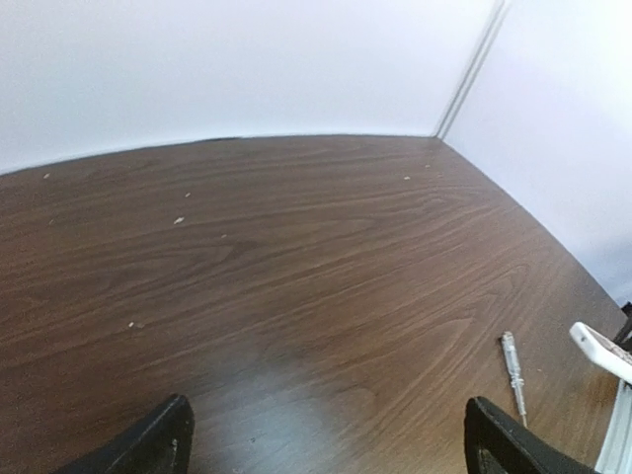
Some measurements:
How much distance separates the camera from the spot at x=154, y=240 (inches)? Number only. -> 13
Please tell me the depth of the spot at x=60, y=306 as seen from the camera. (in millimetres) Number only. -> 229
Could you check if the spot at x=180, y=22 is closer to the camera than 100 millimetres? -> No
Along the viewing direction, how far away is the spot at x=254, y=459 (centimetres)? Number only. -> 20
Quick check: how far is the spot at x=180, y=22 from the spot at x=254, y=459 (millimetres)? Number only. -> 505
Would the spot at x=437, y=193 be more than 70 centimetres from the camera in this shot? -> No
